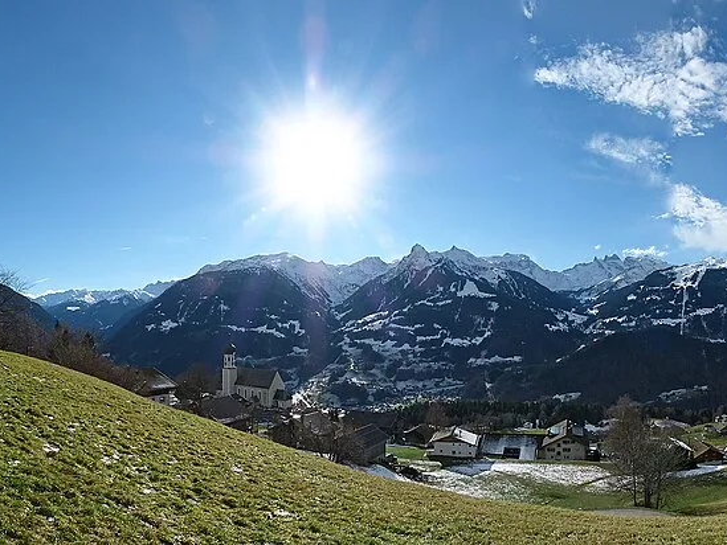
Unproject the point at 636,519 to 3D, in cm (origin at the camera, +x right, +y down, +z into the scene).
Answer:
(915, 797, 2658)

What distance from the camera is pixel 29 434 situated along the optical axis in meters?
26.3

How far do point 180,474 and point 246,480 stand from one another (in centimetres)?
184

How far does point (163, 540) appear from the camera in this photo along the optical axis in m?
19.4

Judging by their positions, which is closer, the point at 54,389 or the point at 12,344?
the point at 54,389

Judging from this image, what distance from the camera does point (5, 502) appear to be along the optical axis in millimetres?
20349

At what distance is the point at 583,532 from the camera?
23.2 m

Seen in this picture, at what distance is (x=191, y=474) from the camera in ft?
83.6

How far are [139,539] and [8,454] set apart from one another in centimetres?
622

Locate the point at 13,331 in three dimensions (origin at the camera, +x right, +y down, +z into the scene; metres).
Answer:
(-26.12, 4.72, 77.69)

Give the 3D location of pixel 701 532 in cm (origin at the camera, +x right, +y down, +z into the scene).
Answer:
(948, 710, 2210)

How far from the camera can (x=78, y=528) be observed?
19355mm

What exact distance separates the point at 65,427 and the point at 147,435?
252 centimetres

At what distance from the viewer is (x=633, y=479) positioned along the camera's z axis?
73396 mm

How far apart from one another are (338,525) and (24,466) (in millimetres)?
7608

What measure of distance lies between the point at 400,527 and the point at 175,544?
5.91m

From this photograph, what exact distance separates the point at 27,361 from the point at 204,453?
15605 mm

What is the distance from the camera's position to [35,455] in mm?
24084

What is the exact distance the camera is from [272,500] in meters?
24.2
